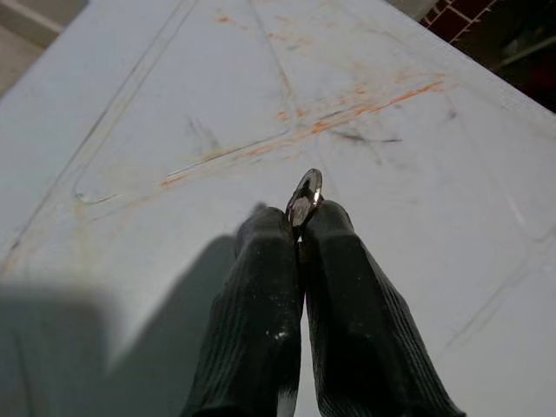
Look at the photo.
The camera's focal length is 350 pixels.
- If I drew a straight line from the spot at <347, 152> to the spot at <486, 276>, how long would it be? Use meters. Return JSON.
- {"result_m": 0.086}
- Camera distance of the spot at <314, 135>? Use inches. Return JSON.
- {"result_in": 5.9}
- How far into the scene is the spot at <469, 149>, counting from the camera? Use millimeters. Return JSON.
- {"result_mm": 187}
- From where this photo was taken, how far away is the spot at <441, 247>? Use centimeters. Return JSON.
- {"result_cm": 15.4}
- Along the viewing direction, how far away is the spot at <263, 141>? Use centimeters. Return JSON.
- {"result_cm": 13.8}
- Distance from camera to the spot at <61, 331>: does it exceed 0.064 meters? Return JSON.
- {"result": true}
